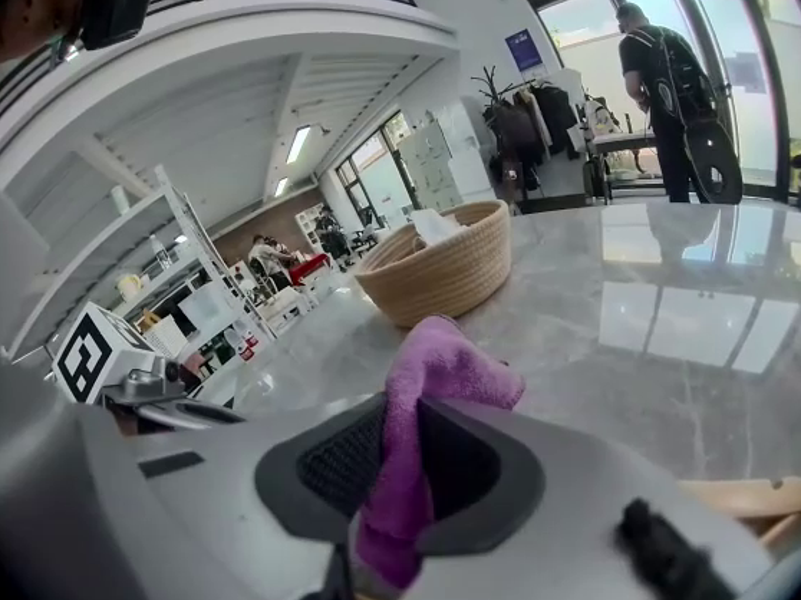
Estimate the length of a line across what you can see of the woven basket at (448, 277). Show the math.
Physical size: about 18.1 cm
Edge pixels: (368, 294), (508, 242)
Apparent size = sqrt((508 - 368)^2 + (294 - 242)^2) = 149 px
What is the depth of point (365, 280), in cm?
25.3
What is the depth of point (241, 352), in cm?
119.0
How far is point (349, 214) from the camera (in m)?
4.866
